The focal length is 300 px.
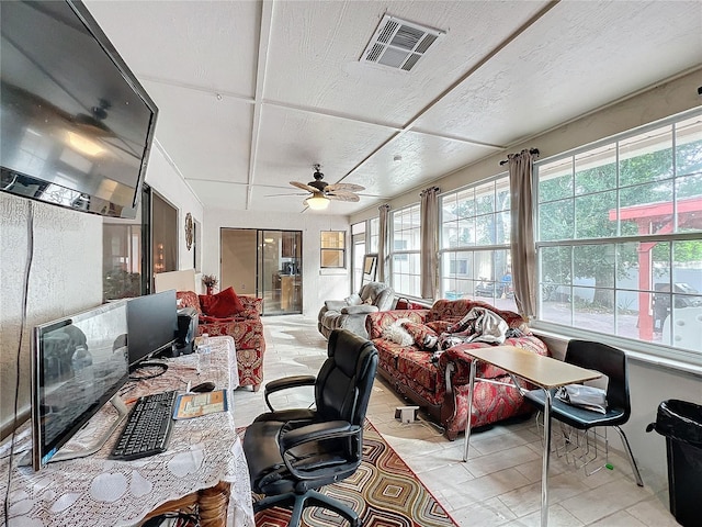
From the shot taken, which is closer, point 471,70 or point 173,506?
point 173,506

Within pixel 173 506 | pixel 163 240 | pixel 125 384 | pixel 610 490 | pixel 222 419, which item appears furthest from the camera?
pixel 163 240

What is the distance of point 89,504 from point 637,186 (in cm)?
348

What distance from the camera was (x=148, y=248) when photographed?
10.4 feet

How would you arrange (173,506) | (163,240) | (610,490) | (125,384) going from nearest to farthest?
(173,506)
(125,384)
(610,490)
(163,240)

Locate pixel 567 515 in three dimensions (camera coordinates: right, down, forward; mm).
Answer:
(1197, 1391, 1681)

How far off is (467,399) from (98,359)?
2320 millimetres

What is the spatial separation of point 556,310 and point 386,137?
235cm

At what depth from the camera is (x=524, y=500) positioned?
1.79 metres

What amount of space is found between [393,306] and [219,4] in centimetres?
448

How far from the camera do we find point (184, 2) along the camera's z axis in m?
1.39

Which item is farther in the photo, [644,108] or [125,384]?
[644,108]

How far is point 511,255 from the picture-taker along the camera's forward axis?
3164 millimetres

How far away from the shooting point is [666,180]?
2.16 meters

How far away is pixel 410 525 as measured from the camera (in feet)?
5.33

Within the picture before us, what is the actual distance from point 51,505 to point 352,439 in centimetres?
106

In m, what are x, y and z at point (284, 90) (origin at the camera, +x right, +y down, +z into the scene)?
(-0.47, -1.21, 2.14)

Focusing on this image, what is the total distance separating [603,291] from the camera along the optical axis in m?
2.55

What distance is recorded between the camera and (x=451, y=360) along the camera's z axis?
2402mm

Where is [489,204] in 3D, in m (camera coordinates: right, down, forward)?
(1.70, -0.72, 3.72)

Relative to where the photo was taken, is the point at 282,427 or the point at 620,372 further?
the point at 620,372

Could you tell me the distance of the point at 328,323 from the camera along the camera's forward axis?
5.00 meters

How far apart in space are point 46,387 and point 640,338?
337 cm
